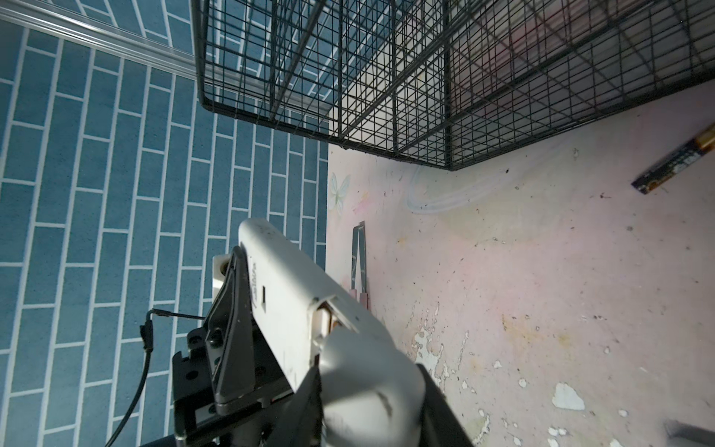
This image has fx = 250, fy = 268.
Compared with the fingertips, the cage at (433, 82) sits off to the side by 9.6 cm to the right.
The camera sees the cage at (433, 82) at a depth of 33.3 cm.
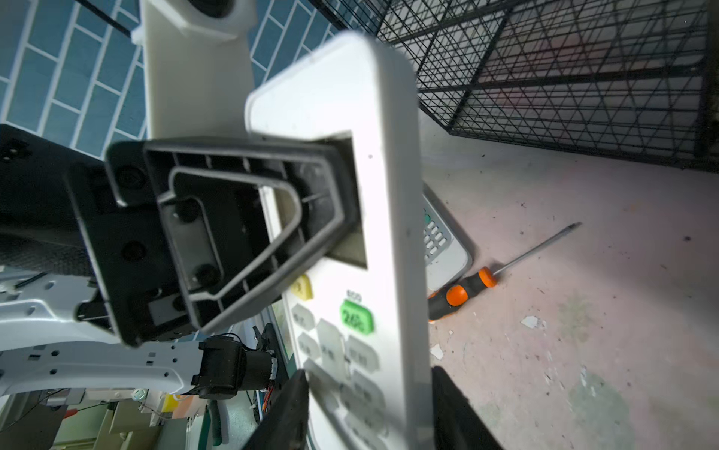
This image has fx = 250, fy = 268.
Compared with the fingertips, the screwdriver at (450, 297) sits off to the side by 8.5 cm to the right.
The camera sees the screwdriver at (450, 297) at a depth of 24.7 cm.
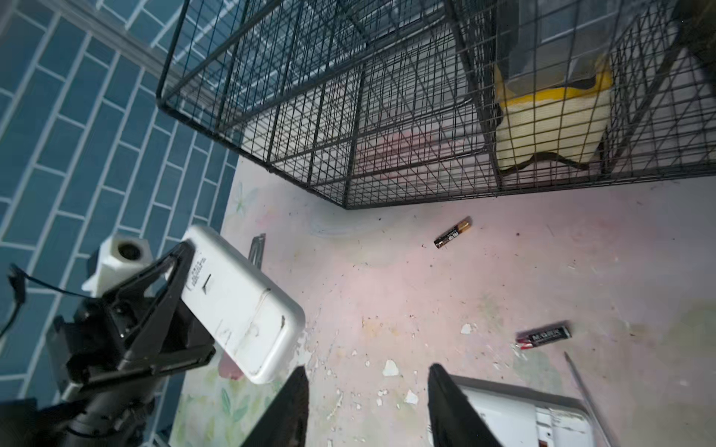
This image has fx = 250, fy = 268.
Compared with the fingertips, the cage at (543, 127) sits off to the side by 15.5 cm to the right.
The camera sees the cage at (543, 127) at a depth of 21.5 cm.
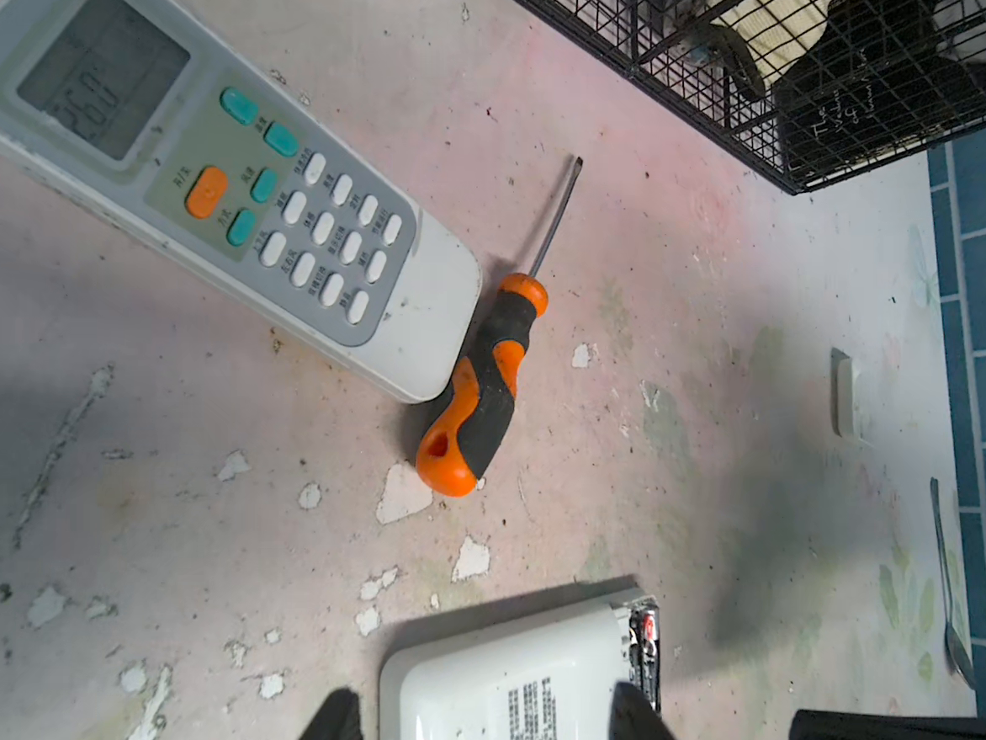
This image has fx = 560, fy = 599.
Compared with the fingertips, the white remote control at (93, 81) sits off to the side by 8.7 cm to the left.
The camera sees the white remote control at (93, 81) at a depth of 13.1 cm.
